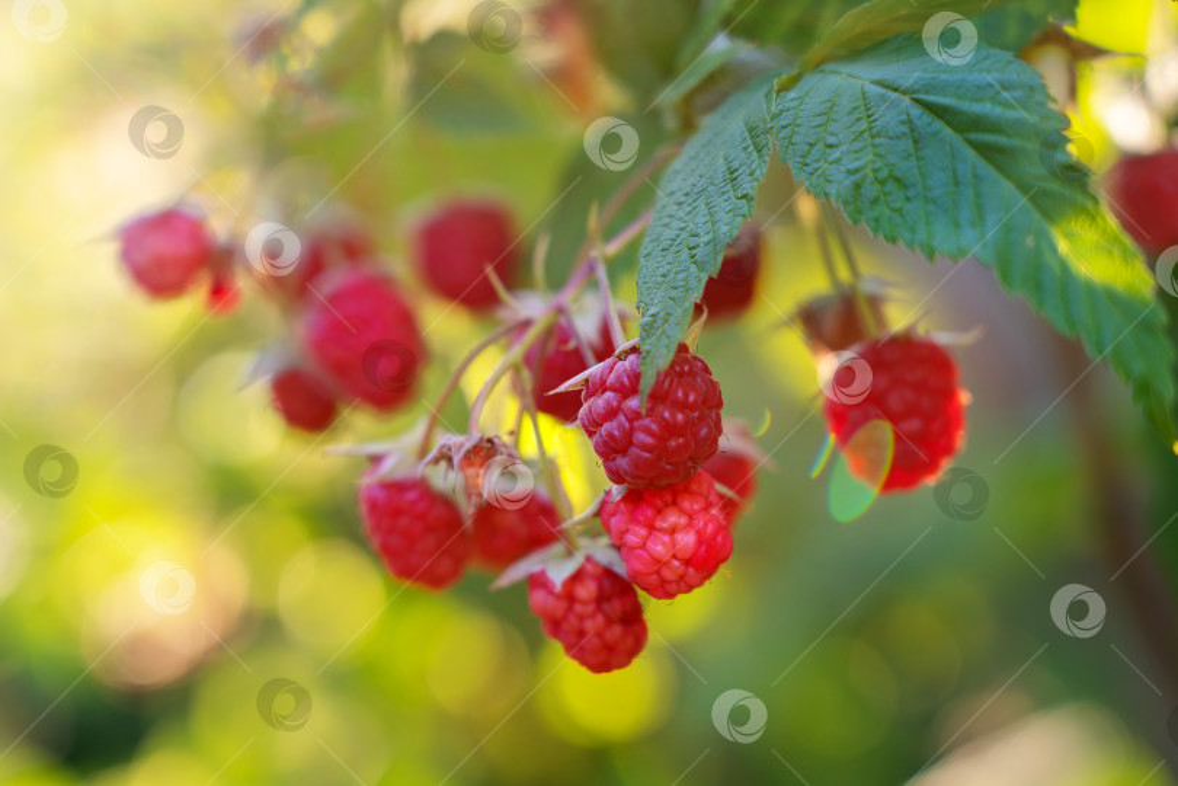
the depth at the point at (431, 552)? Report lengths in cm.
21.6 cm.

I'm checking: the ripe red raspberry seen at (898, 403) further than 10 cm from the camera?
Yes.

If you measured straight from the ripe red raspberry seen at (898, 403) to the green raspberry leaf seen at (979, 189) with a ruler, what would you get? Report lengths in cm.
4.7 cm.

Estimate depth: the green raspberry leaf seen at (979, 189). Report lengths in cm.
16.7 cm.

From this vantage point, how far off is the point at (390, 488)? Report lengths in cm.
21.9 cm.

